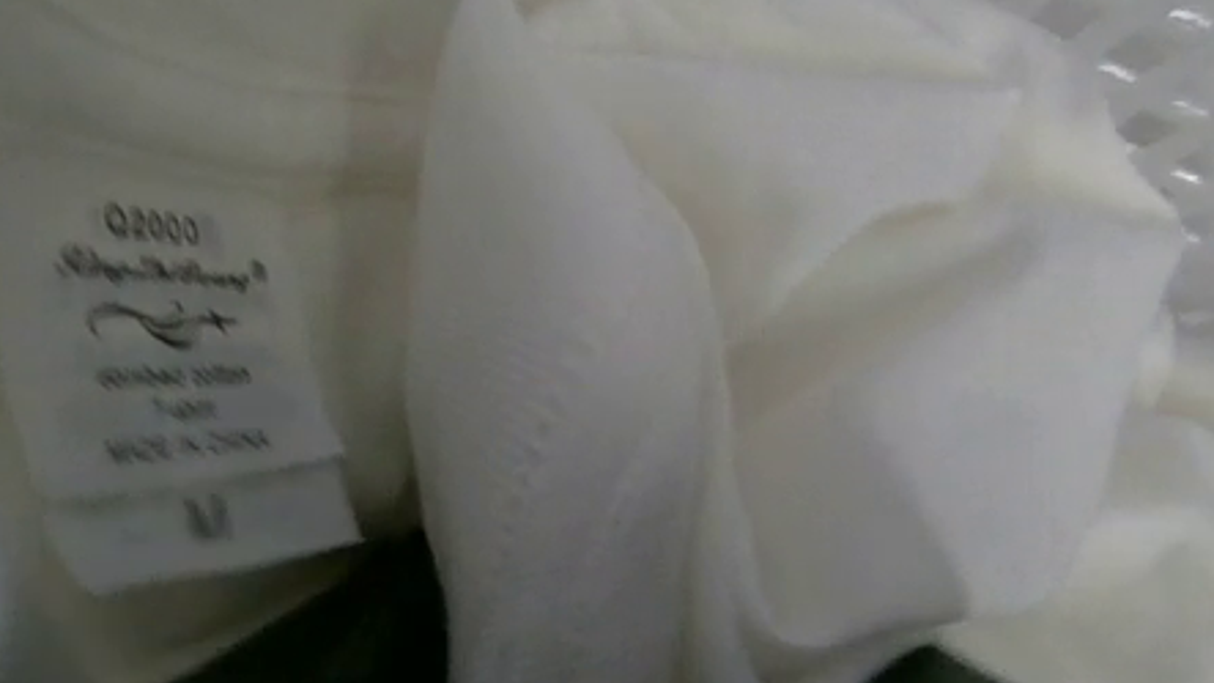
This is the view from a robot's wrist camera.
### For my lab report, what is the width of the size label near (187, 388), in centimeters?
~2.4 centimeters

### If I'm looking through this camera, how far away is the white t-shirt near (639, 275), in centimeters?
~8.8 centimeters

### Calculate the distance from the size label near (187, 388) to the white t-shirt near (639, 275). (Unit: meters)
~0.045 meters

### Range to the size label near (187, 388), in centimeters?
~10.1 centimeters

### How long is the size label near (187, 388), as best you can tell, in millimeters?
~42 millimeters

